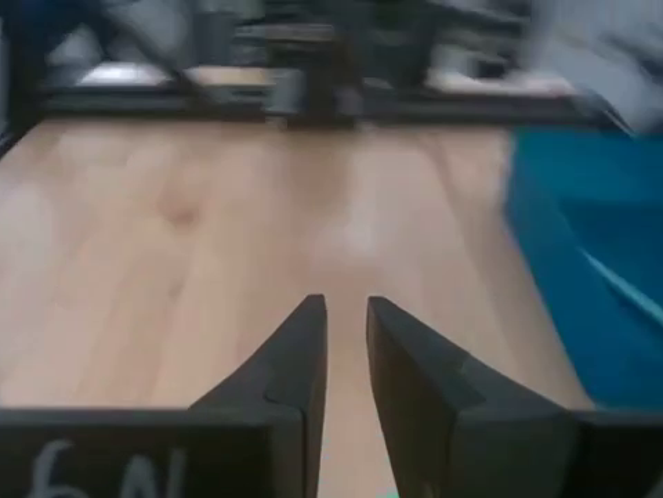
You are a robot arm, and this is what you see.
Which is the closer of the two, pixel (71, 310) or pixel (111, 101)?
pixel (71, 310)
From where the camera sits, does pixel (93, 96) lie nearer than pixel (404, 57)? Write 1 for yes and 0 for no.
0
If I'm looking through this camera, how far away is pixel (445, 422)?
6.3 centimetres
Please verify whether the lens is less than 50 centimetres from pixel (84, 209). Write 1 for yes and 0 for no.
1
Give me the range from the camera to pixel (659, 71).
304.2 centimetres
